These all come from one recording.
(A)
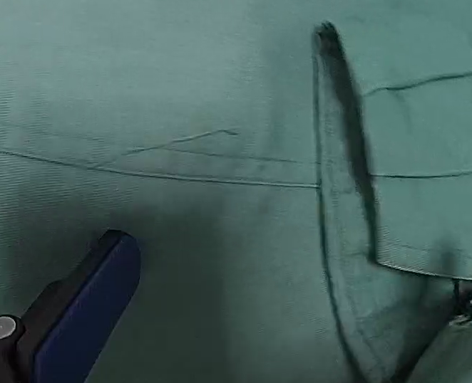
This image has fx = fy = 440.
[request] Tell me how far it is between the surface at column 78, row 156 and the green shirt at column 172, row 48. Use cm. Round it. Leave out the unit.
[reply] 4
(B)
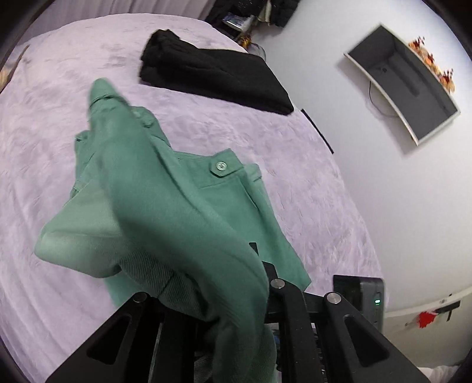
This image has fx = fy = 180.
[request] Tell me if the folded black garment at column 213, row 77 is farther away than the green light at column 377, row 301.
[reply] yes
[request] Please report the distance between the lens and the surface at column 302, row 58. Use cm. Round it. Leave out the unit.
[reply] 106
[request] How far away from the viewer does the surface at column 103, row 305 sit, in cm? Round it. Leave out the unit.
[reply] 15
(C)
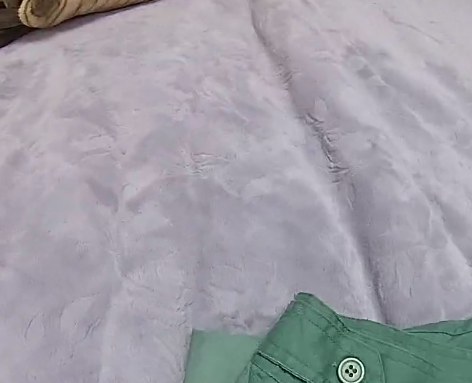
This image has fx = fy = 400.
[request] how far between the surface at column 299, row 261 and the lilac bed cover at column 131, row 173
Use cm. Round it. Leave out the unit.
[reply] 14
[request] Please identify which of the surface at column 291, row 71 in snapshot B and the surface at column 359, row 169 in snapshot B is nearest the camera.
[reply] surface at column 359, row 169 in snapshot B
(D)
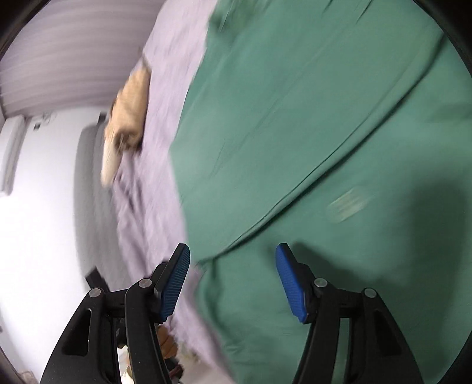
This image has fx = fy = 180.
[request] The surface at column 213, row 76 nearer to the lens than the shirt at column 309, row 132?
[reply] no
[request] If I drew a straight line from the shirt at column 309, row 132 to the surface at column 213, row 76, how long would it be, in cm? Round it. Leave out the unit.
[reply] 17
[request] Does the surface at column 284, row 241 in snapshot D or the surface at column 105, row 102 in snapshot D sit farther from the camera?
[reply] surface at column 105, row 102 in snapshot D
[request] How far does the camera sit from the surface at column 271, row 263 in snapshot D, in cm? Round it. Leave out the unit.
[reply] 16
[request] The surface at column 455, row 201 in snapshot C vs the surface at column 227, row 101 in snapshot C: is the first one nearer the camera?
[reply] yes
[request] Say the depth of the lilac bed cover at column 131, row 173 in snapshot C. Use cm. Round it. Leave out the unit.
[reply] 30
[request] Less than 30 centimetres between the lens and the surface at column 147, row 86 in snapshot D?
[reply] no
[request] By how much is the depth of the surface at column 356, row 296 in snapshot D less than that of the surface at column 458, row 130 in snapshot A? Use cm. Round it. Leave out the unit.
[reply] 7
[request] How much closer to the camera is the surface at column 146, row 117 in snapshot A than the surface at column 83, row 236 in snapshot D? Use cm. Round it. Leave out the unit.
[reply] 85
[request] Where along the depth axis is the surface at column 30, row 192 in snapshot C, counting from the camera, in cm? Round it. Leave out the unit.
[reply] 30
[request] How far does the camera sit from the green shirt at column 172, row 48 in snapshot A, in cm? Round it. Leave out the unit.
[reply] 12
